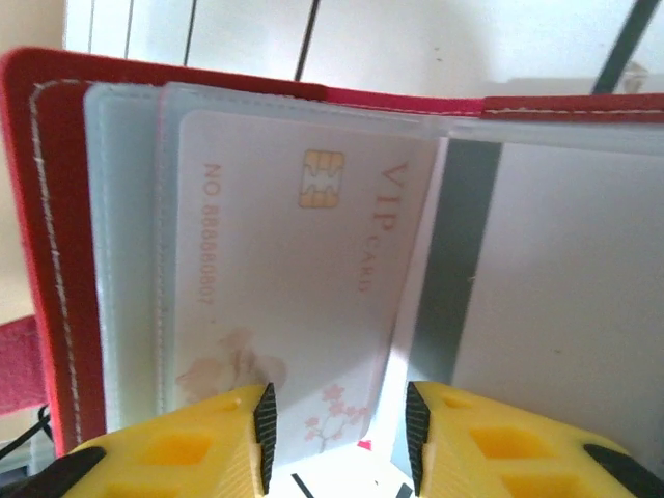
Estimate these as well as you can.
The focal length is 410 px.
Depth of the red card holder near 42,209 from the viewer? A rough figure will do. Answer: approximately 0.07 m
Tell me which of the pale VIP credit card near 300,269 and the surface at 32,139 sits nearer to the lens. Answer: the surface at 32,139
Distance from the pale VIP credit card near 300,269 to the surface at 56,128? A rough figure will do. Answer: approximately 0.05 m
Is the camera more than 0.2 m away from the surface at 320,308? (yes/no) Answer: no
What distance separates the surface at 630,100 from the camera? A rough figure will do. Answer: approximately 0.08 m
Given the surface at 307,115 and the surface at 45,33, return the one closer to the camera. Answer: the surface at 307,115
Determine the distance from the red card holder near 42,209 to the surface at 630,100. A rough figure will do. Answer: approximately 0.11 m
how far apart the surface at 320,308 and the surface at 45,33
A rough figure will do. Answer: approximately 0.55 m
